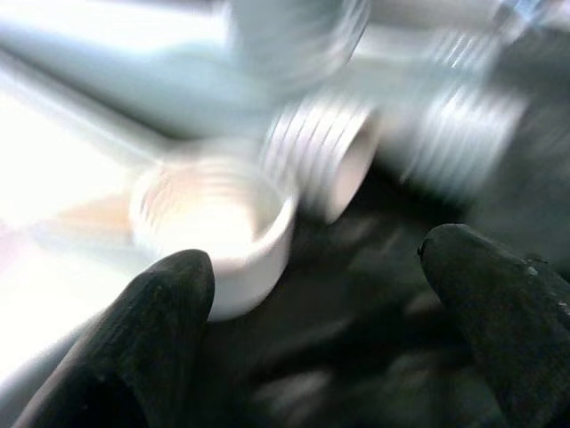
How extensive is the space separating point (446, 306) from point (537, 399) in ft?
0.108

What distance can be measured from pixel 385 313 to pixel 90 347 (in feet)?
0.365

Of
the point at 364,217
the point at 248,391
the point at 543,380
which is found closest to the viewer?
the point at 543,380

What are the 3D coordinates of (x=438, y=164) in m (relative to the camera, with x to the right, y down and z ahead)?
(0.074, -0.024, 0.178)

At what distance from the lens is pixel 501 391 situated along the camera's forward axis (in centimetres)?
7.1

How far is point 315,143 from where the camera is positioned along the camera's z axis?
15.8 centimetres

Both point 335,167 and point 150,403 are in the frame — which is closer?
point 150,403

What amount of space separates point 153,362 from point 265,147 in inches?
4.35

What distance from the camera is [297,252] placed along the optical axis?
0.156 m

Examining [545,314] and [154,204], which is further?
[154,204]

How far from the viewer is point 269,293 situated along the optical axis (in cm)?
14.4

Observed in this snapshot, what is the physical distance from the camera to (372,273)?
0.154 meters

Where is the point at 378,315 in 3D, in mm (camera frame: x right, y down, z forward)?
(36, 40, 143)

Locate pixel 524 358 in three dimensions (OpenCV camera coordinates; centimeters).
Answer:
(4.2, 2.6, 6.5)

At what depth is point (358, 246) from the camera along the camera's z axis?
0.525ft

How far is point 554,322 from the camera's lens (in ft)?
0.199

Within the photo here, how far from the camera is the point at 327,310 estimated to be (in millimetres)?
142

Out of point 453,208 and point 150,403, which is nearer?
point 150,403

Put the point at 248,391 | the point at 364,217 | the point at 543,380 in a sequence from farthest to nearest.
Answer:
the point at 364,217
the point at 248,391
the point at 543,380

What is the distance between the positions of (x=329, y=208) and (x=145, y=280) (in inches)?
3.99

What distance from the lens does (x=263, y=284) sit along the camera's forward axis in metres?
0.140

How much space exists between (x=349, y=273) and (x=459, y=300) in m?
0.068

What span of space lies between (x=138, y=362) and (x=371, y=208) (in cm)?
13.0
